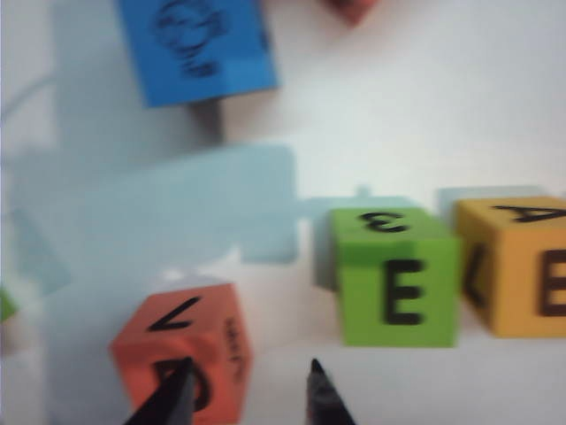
camera range to the surface at column 216, row 294: 217 mm.
the blue block located at column 195, row 44 camera depth: 146 mm.
depth of the surface at column 458, row 83: 192 mm.
the surface at column 235, row 196 distance to camera: 213 mm.
the surface at column 309, row 339 camera range: 236 mm.
the surface at column 163, row 253 z distance from camera: 225 mm.
camera-to-surface at column 68, row 73 distance: 200 mm.
